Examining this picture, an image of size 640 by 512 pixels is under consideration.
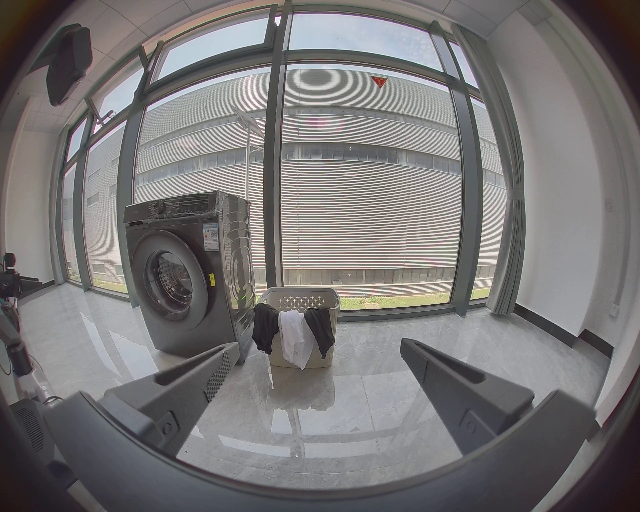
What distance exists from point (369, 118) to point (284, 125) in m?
0.58

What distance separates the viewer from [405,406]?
52.8cm

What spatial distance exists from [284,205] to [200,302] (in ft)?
2.47

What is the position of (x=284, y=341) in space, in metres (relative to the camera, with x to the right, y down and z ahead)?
(-0.143, 0.355, 0.667)

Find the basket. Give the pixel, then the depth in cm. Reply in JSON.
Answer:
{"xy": [279, 360], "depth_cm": 75.7}

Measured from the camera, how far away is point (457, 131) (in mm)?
992

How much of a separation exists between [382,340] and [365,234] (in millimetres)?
699

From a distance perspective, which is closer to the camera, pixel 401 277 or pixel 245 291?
pixel 245 291

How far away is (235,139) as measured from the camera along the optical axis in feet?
3.40

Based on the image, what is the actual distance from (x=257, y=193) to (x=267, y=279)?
0.58m

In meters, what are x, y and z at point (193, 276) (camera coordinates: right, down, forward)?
(-0.521, 0.086, 0.620)

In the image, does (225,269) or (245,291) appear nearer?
(225,269)

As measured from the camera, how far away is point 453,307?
1.21 m

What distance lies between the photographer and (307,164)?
1055 millimetres

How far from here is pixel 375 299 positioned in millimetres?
1246

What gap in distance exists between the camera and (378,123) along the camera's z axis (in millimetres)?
995

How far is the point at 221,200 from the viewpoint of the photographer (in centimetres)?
61.5

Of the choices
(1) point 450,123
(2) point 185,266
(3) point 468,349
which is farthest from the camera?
(1) point 450,123
